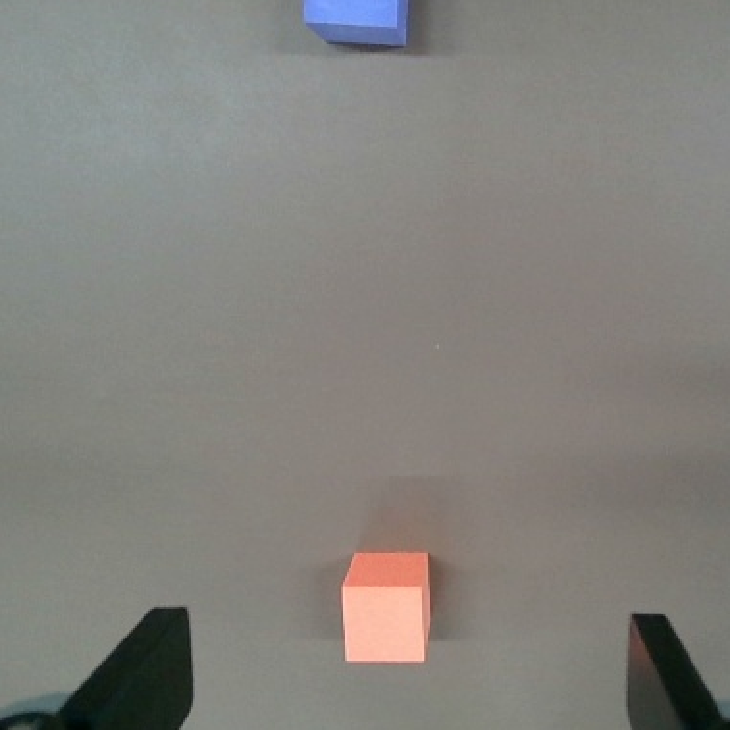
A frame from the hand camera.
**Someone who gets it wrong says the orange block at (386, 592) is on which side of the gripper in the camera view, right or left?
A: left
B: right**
B

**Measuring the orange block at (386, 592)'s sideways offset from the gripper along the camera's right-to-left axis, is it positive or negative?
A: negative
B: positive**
B

